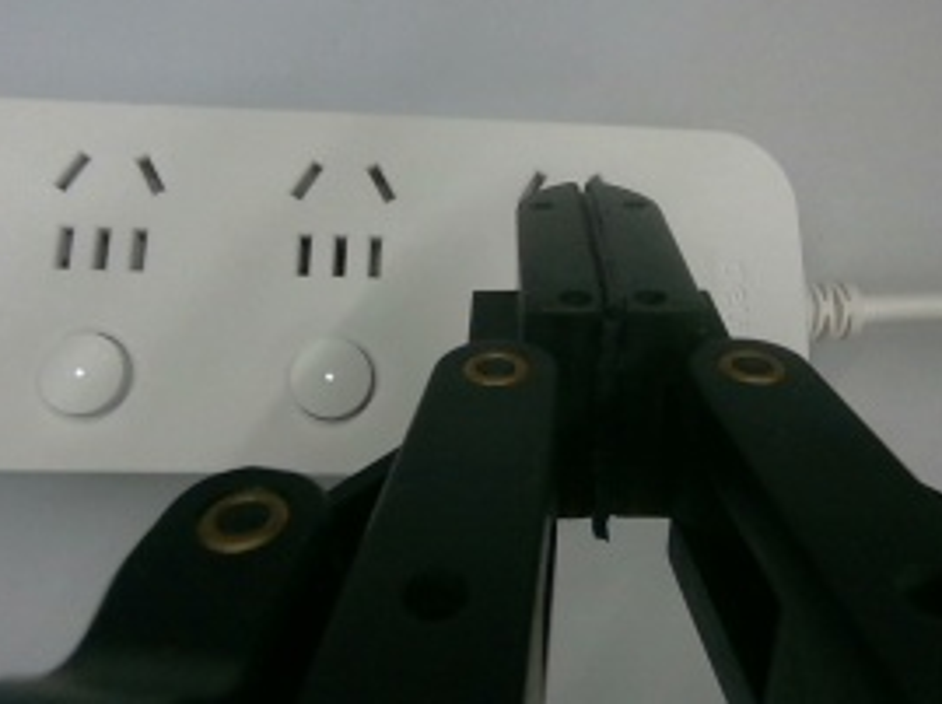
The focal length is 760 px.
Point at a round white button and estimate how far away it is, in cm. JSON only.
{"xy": [330, 366], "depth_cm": 13.5}
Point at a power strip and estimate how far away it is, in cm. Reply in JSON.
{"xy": [113, 288], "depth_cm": 13.5}
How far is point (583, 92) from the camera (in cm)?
18.4
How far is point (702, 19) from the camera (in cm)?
19.1
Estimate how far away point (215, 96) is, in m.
0.175
